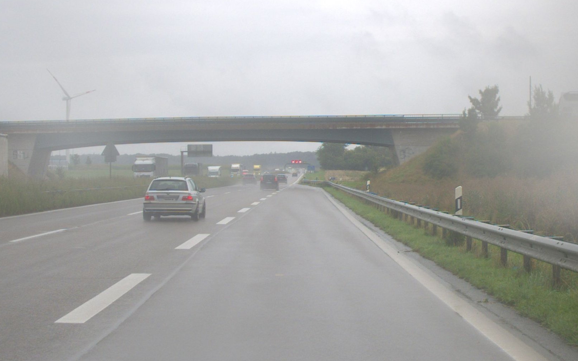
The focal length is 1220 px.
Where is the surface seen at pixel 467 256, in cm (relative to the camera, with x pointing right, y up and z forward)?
(320, -135, 2181)

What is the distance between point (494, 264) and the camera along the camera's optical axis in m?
19.9

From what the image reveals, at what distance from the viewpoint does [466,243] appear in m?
25.4

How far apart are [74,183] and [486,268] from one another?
39554 millimetres

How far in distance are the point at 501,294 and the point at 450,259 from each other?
18.7 feet

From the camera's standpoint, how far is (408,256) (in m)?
23.1

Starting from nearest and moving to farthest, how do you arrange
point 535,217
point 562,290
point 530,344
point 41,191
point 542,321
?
point 530,344
point 542,321
point 562,290
point 535,217
point 41,191

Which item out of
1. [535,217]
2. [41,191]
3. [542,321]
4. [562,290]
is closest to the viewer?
[542,321]

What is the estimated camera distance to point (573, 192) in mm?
31337

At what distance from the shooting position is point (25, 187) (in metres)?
46.3

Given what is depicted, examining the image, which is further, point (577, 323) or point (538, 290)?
point (538, 290)

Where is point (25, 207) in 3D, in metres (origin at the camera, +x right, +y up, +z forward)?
(-9.56, -0.97, 44.25)

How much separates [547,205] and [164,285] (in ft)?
61.1

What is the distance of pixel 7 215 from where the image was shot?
41.7 metres

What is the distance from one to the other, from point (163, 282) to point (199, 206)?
20199 mm

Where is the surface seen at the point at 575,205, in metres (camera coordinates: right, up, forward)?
(6.79, -0.58, 28.89)

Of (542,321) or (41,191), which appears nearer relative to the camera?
(542,321)

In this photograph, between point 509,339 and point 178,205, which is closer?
point 509,339

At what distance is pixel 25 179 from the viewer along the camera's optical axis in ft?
156

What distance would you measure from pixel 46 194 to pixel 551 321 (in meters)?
37.7

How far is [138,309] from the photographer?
13531mm

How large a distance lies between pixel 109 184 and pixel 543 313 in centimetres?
5497

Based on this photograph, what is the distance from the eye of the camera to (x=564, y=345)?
11320 mm
